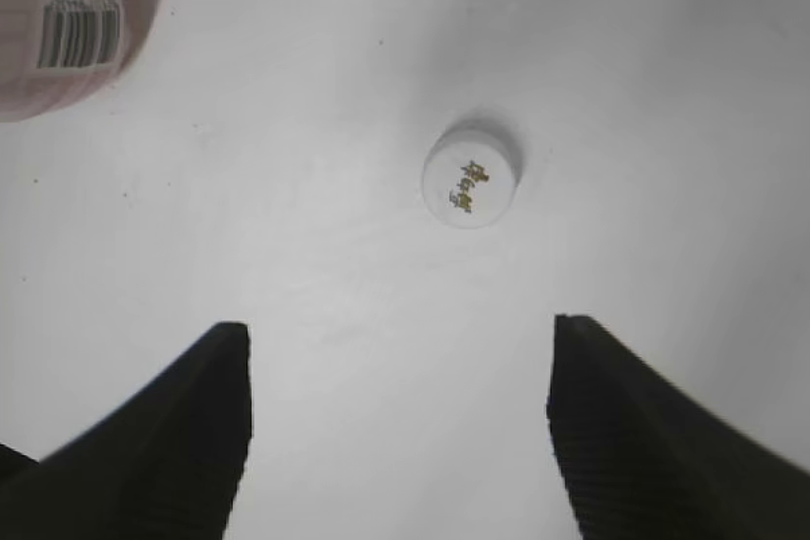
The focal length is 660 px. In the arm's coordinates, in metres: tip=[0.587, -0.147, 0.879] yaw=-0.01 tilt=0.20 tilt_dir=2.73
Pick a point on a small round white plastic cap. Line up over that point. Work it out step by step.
Small round white plastic cap: at (468, 175)
Going straight down, the gripper lands at: (446, 224)
Error right in the picture ≈ 0.007 m
Error up in the picture ≈ 0.018 m
Picture right, in the arm's axes = (cos(yaw), sin(yaw)) = (cos(-0.01), sin(-0.01)) = (1.000, -0.010)
Picture up, in the arm's axes = (-sin(yaw), cos(yaw)) = (0.010, 1.000)
Move = error right × picture right + error up × picture up = 0.007 × (1.000, -0.010) + 0.018 × (0.010, 1.000) = (0.007, 0.018) m
Goal = tip + move = (0.587, -0.147) + (0.007, 0.018) = (0.594, -0.129) m
Distance to move = √(0.007² + 0.018²) = 0.019 m
Lined up to begin with (within 0.02 m)? 0.019 < 0.02, so yes
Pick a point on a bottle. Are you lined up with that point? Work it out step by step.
Bottle: at (57, 16)
Going straight down, the gripper lands at: (446, 224)
Error right in the picture ≈ -0.090 m
Error up in the picture ≈ 0.058 m
Picture right, in the arm's axes = (cos(yaw), sin(yaw)) = (cos(-0.01), sin(-0.01)) = (1.000, -0.010)
Picture up, in the arm's axes = (-sin(yaw), cos(yaw)) = (0.010, 1.000)
Move = error right × picture right + error up × picture up = -0.090 × (1.000, -0.010) + 0.058 × (0.010, 1.000) = (-0.089, 0.059) m
Goal = tip + move = (0.587, -0.147) + (-0.089, 0.059) = (0.498, -0.088) m
Distance to move = √((-0.089)² + 0.059²) = 0.107 m
Lined up (within 0.02 m)? 0.107 ≥ 0.02, so no
